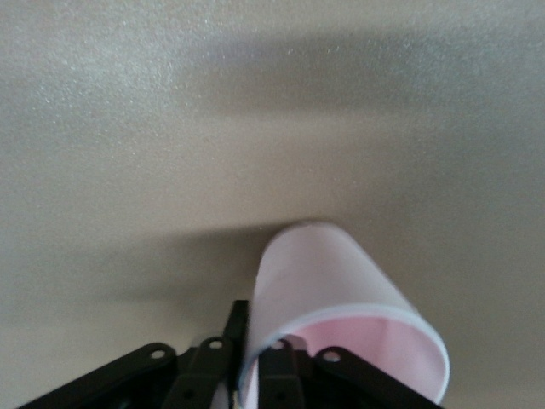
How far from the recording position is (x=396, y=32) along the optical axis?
0.495 ft

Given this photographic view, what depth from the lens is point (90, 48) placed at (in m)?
0.15

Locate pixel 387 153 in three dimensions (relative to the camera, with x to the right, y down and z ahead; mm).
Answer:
(59, -28, 172)

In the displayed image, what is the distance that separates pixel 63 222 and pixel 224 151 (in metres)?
0.10

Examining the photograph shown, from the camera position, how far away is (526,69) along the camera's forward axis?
0.523ft

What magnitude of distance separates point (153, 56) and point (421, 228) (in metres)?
0.17

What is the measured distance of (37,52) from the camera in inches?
5.82

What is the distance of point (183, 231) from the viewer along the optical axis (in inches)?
7.27

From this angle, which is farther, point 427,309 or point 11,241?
point 427,309

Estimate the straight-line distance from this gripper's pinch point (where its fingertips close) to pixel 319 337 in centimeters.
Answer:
4.3

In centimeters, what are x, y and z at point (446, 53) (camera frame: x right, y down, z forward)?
(8.1, -7.3, 15.5)

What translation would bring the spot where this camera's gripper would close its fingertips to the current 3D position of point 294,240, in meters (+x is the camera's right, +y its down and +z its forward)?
(0.020, -0.046, 0.004)

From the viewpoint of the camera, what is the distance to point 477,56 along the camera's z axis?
0.512 feet

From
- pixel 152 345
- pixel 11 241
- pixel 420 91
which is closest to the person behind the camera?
pixel 152 345

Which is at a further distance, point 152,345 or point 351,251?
point 351,251

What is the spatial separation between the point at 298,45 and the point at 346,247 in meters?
0.10

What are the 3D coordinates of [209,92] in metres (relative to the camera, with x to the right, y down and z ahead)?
(-0.032, -0.055, 0.157)

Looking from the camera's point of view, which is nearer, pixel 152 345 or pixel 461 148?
pixel 152 345

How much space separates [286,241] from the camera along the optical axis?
172 mm

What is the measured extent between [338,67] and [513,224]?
0.14 metres

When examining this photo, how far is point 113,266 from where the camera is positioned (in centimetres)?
19.1

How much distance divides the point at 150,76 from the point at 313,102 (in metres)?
0.08

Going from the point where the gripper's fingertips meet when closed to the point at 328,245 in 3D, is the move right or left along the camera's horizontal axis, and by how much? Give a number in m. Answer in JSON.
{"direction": "right", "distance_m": 0.036}

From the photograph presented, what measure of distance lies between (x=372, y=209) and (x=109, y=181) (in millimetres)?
142

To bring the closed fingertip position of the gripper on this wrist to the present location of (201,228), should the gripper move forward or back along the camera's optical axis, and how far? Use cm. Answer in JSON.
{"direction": "forward", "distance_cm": 2.0}

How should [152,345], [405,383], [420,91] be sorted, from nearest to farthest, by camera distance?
[152,345]
[405,383]
[420,91]

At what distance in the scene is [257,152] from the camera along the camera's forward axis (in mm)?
169
